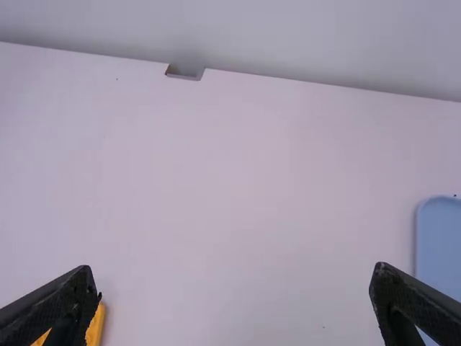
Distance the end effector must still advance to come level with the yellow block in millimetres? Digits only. 119
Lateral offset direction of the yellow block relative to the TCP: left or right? left
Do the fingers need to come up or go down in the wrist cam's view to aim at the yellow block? down
